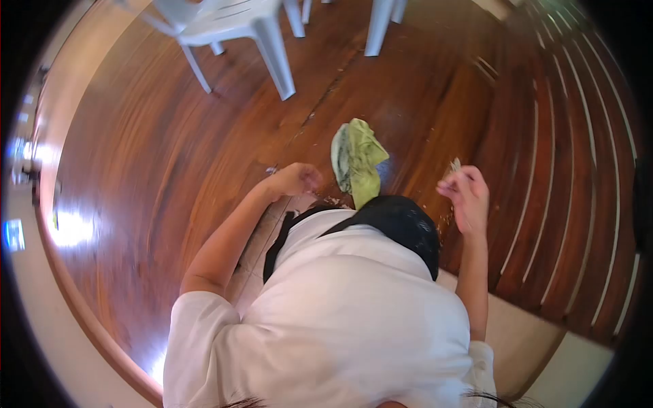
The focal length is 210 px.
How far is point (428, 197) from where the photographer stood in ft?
2.779

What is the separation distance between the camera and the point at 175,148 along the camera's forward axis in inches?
30.44

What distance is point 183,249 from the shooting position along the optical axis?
77.4cm

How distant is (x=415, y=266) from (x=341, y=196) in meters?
0.536

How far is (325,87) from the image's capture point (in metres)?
0.817

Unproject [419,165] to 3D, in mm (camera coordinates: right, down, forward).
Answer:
(392, -175, 848)

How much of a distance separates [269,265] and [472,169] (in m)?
0.401

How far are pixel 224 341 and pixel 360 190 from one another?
2.294 ft

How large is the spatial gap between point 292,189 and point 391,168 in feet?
1.830

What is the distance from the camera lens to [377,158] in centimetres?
81.3

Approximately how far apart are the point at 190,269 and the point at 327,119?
2.413 feet

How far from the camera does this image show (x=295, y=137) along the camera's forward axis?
31.96 inches

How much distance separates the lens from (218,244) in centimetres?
30.1

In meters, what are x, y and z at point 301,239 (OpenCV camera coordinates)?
(-0.052, 0.062, 0.382)

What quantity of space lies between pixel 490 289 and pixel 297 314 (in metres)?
0.582

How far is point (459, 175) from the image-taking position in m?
0.310

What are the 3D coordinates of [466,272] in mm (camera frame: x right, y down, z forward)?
(246, 120, 305)

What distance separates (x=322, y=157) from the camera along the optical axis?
80.9cm
